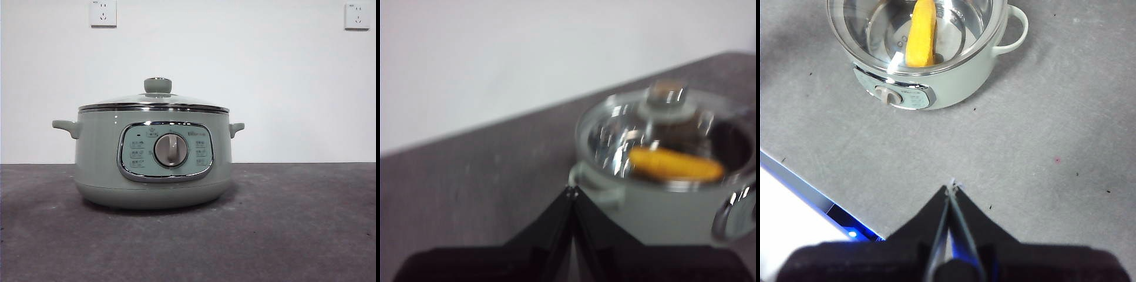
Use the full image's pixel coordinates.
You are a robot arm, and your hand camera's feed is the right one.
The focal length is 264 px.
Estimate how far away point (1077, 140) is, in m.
0.437
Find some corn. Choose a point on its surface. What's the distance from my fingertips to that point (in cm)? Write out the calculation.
Where the fingertips would meet: at (952, 191), depth ≈ 13.4 cm
Corn: at (922, 33), depth ≈ 38.6 cm
Forward = object depth - fingertip depth = 38.6 - 13.4 = 25.2 cm
Right of the fingertips ≈ -4.5 cm
Down from the fingertips ≈ -18.2 cm
Distance = √(forward² + right² + down²) = √(25.2² + (-4.5)² + (-18.2)²) = 31.4 cm
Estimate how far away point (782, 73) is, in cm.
47.4
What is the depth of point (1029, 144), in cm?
43.7
